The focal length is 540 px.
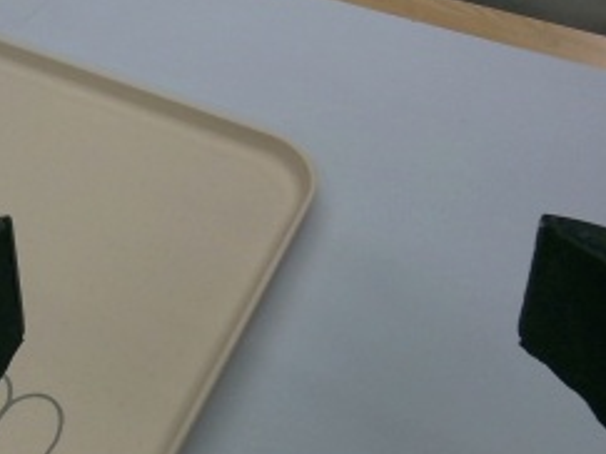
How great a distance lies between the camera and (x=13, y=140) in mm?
261

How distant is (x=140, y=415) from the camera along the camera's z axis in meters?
0.19

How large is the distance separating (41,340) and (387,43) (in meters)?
0.29

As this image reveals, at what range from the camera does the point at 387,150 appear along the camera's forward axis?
11.85 inches

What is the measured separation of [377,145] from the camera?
303mm

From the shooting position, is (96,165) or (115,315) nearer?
(115,315)

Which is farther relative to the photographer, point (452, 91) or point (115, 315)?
point (452, 91)

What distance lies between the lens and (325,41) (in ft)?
1.20

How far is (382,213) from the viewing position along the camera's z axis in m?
0.27

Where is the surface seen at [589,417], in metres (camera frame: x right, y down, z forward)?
(0.104, 0.070, 0.220)

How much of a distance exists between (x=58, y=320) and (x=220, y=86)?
0.568ft

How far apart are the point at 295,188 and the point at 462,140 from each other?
0.11m

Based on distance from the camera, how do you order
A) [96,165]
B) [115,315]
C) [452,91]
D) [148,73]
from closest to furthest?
[115,315] < [96,165] < [148,73] < [452,91]

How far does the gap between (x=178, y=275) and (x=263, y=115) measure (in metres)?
0.12

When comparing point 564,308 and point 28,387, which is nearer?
point 564,308

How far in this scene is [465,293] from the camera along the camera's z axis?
248 mm

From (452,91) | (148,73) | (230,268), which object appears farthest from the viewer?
(452,91)

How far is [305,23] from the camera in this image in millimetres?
376

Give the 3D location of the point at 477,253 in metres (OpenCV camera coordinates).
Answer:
(0.079, 0.012, 0.264)

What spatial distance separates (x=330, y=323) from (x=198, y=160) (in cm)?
10.7

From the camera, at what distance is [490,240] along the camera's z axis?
27.0cm

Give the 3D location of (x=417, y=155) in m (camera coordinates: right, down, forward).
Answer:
(0.060, -0.039, 0.303)

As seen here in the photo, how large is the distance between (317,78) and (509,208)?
13.3cm
